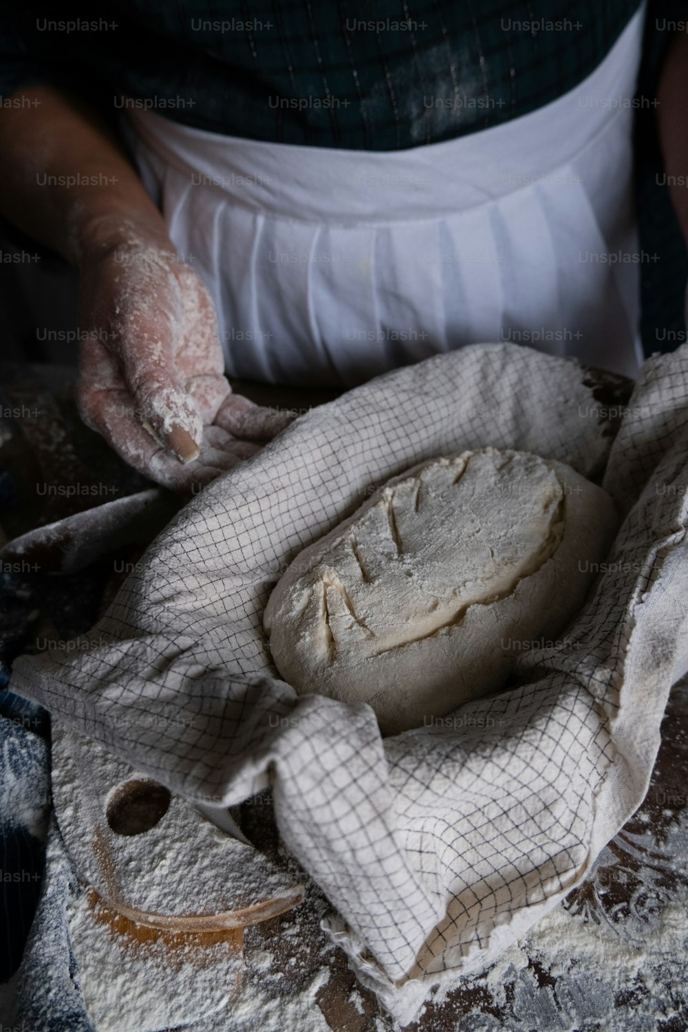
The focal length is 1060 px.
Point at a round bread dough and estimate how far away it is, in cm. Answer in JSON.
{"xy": [439, 584], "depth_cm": 62.2}
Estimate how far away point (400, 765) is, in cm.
51.1
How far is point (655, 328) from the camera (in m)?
0.891
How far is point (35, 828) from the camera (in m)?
0.599
